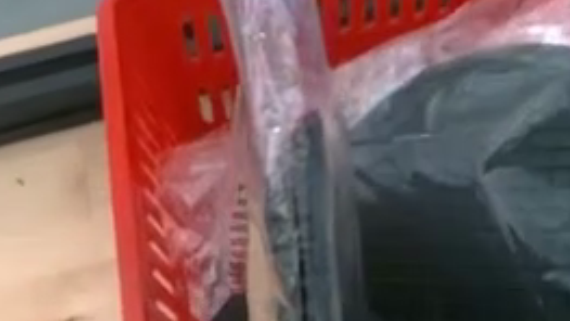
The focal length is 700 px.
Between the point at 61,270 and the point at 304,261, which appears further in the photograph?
the point at 61,270

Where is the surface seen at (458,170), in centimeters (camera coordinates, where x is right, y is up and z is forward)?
(2.9, -0.2, 12.2)

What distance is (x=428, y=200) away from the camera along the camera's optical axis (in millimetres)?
121

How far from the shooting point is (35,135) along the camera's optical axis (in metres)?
0.222

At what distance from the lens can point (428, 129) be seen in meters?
0.127

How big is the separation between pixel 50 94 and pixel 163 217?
0.076 meters

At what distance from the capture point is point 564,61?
130 millimetres

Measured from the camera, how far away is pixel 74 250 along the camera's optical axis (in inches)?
7.96

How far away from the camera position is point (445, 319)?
4.58 inches

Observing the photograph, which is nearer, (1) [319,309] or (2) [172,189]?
(1) [319,309]

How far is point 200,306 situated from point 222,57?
7.3 centimetres

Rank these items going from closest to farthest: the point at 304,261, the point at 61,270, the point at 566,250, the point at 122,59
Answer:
the point at 304,261
the point at 566,250
the point at 122,59
the point at 61,270

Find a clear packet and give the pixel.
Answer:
(514, 220)

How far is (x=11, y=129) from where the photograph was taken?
220 millimetres

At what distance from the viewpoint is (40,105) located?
8.47 inches

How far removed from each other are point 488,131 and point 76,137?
0.141 meters

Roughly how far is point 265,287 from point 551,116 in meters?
0.070

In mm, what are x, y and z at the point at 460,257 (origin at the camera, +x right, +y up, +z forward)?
(29, -16, 118)
